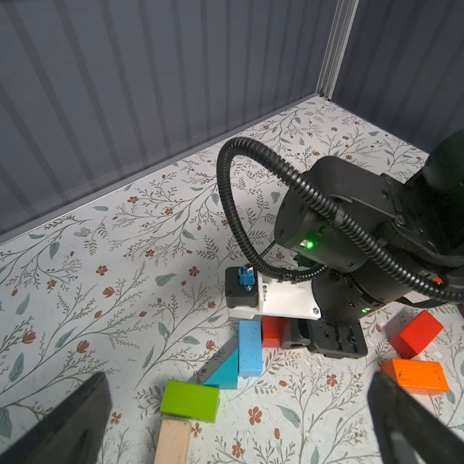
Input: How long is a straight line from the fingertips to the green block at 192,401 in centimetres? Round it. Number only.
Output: 23
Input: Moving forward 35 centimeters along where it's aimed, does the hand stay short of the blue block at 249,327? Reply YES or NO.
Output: NO
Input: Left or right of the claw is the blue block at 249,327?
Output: right
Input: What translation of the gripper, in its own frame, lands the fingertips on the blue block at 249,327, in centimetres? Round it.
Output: right 2, down 16 and forward 19
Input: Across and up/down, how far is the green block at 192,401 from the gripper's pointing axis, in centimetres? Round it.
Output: left 5 and down 19
